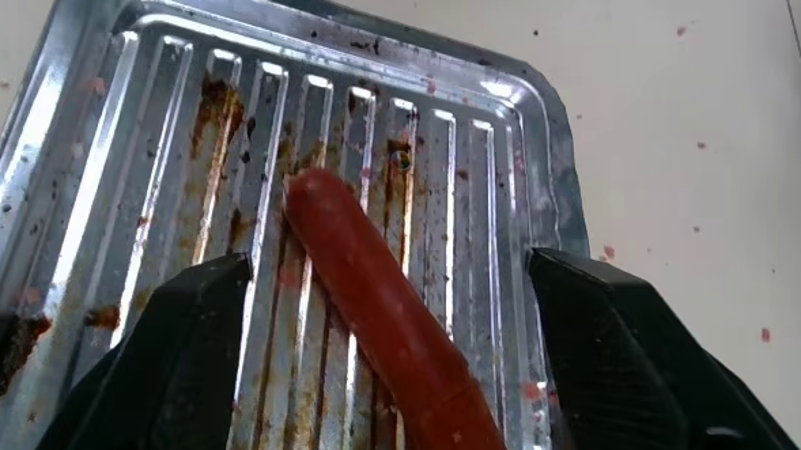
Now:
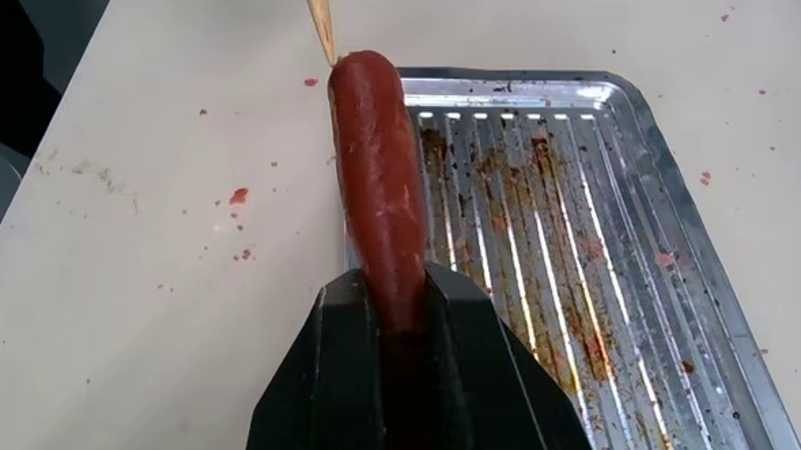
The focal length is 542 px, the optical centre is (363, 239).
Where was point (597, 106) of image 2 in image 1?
[501, 113]
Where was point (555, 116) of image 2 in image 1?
[436, 112]
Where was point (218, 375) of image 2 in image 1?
out of view
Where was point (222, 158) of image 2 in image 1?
out of view
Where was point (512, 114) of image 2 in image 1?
[369, 92]
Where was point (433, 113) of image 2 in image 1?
[238, 56]
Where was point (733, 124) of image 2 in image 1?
[666, 185]
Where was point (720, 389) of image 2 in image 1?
out of view
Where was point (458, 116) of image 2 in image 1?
[281, 72]
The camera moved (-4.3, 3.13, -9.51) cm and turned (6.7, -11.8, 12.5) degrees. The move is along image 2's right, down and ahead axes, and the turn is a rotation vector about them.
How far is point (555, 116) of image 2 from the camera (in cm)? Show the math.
Same point in image 1: (436, 112)
Lens distortion: small
With the camera's turn undone = (436, 112) rotated by (-6.7, 11.8, -12.5) degrees = (527, 148)
Shift in y = 148 - 116 = 32 px
Pixels from centre = 148 - 239 = -91 px
Depth = (focal length * move down - pixels from centre * move ahead) / shift = (542 * 3.13 - (-91) * (-9.51)) / 32 = (1696.46 - 865.41) / 32 = 831.05 / 32 = 26.0 cm
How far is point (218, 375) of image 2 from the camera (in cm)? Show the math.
Same point in image 1: out of view, so can't triangulate
Estimated depth: about 19.0 cm
